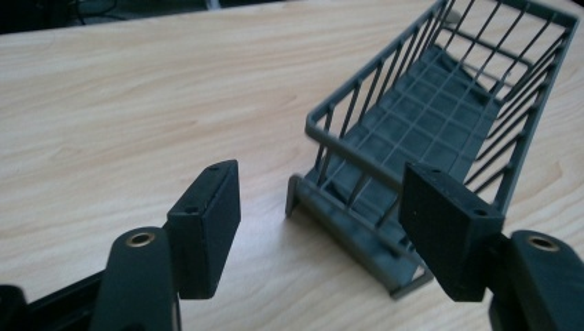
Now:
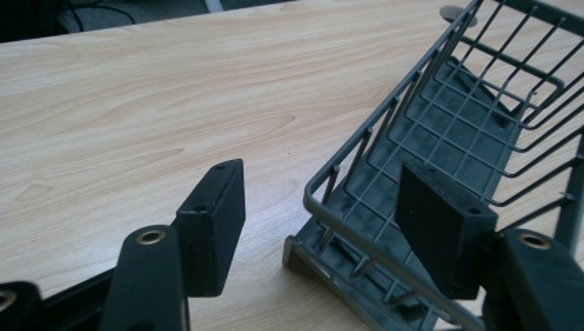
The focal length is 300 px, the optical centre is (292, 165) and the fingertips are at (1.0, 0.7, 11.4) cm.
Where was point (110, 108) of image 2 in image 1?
[131, 86]
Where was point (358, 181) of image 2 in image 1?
[351, 140]
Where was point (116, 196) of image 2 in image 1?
[138, 158]
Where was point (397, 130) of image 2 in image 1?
[386, 101]
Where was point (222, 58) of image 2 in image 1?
[230, 47]
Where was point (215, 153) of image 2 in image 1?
[225, 125]
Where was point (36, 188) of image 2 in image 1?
[67, 150]
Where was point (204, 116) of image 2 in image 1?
[215, 94]
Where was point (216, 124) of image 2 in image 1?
[226, 102]
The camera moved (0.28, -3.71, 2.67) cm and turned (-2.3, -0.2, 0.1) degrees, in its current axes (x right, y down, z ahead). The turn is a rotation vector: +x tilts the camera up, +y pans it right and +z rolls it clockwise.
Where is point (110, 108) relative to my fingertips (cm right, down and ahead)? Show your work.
Match in image 1: (131, 86)
Lens distortion: small
Corrected for the turn = (131, 86) rotated by (2.3, 0.2, -0.1) degrees = (130, 73)
Shift in y = 73 - 108 = -35 px
Pixels from centre = 73 - 165 = -92 px
Depth = (focal length * move down - pixels from centre * move ahead) / shift = (300 * (-3.71) - (-92) * 2.67) / (-35) = (-1113 - (-245.64)) / (-35) = -867.36 / (-35) = 24.8 cm
Right of the camera ≈ -15.2 cm
Down from the camera ≈ -4.8 cm
From the fingertips = (right, down, depth) - fingertips = (-15.2, -4.8, 24.8) - (1.0, 0.7, 11.4) = (-16.2, -5.5, 13.4) cm
Between the fingers? no
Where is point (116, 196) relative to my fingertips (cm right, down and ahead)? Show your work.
Match in image 1: (138, 158)
Lens distortion: small
Corrected for the turn = (138, 158) rotated by (2.3, 0.2, -0.1) degrees = (139, 146)
Shift in y = 146 - 196 = -50 px
Pixels from centre = 146 - 165 = -19 px
Depth = (focal length * move down - pixels from centre * move ahead) / shift = (300 * (-3.71) - (-19) * 2.67) / (-50) = (-1113 - (-50.73)) / (-50) = -1062.27 / (-50) = 21.2 cm
Right of the camera = (x - centre x) * depth / focal length = (116 - 292) * 21.2 / 300 = -12.4 cm
Down from the camera = (y - centre y) * depth / focal length = (196 - 165) * 21.2 / 300 = 2.2 cm
From the fingertips = (right, down, depth) - fingertips = (-12.4, 2.2, 21.2) - (1.0, 0.7, 11.4) = (-13.4, 1.5, 9.8) cm
Between the fingers? no
